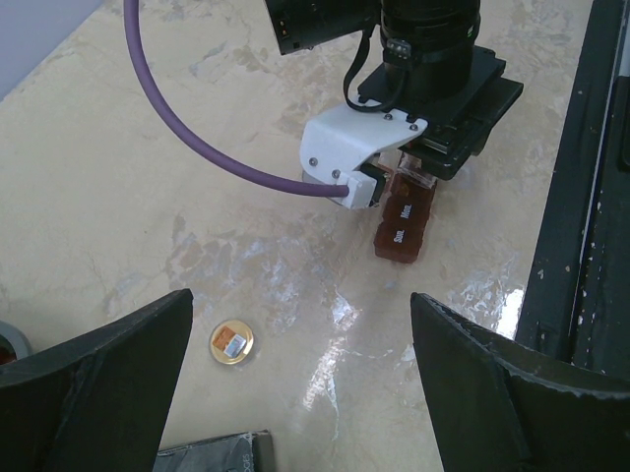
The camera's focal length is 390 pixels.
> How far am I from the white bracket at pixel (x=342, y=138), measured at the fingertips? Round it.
12cm.
